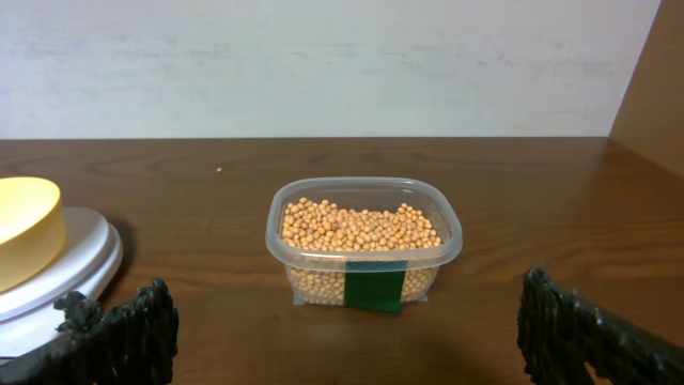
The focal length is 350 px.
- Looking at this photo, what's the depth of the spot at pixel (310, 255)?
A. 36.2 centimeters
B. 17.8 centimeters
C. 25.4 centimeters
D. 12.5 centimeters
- C.
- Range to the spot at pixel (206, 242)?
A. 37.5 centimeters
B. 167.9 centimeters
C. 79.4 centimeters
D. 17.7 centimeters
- A.
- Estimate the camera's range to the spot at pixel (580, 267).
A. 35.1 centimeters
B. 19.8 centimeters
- A.
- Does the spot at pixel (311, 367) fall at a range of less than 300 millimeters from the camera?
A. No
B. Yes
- B.
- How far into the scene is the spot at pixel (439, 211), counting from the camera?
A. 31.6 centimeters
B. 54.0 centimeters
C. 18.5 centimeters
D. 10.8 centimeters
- A.
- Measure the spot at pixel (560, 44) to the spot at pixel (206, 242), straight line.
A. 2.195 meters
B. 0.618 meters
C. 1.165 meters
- B.
